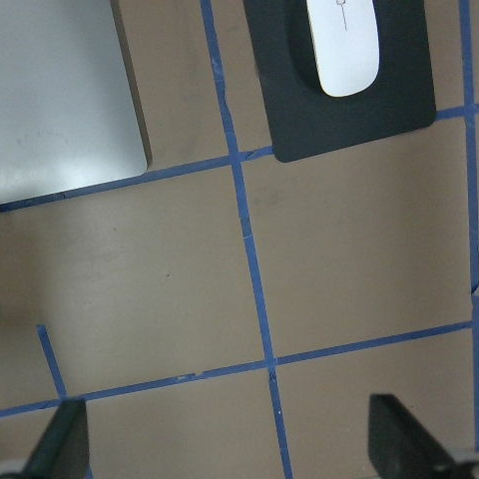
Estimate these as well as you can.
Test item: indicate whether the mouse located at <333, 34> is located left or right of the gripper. In this image, the mouse located at <333, 34> sits on the gripper's right.
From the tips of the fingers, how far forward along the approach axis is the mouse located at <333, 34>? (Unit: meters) Along the tool axis, the mouse located at <333, 34> sits beyond the tool tip by 0.278 m.
